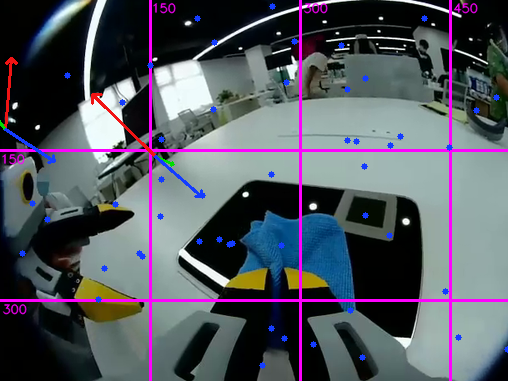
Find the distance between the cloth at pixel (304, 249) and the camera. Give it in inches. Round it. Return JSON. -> {"answer_in": 5}
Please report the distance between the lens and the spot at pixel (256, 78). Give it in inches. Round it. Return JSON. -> {"answer_in": 208}
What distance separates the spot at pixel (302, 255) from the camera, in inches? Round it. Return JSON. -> {"answer_in": 5}
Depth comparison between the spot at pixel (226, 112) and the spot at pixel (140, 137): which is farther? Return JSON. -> {"answer": "spot at pixel (226, 112)"}
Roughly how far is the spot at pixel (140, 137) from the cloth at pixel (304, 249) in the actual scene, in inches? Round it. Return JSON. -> {"answer_in": 34}
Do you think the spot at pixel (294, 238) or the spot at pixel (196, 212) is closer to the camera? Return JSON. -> {"answer": "spot at pixel (294, 238)"}
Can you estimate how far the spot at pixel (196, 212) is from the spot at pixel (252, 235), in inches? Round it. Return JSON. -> {"answer_in": 6}
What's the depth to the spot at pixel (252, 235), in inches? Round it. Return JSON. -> {"answer_in": 5}
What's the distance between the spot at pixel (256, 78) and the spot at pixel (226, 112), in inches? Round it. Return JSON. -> {"answer_in": 117}
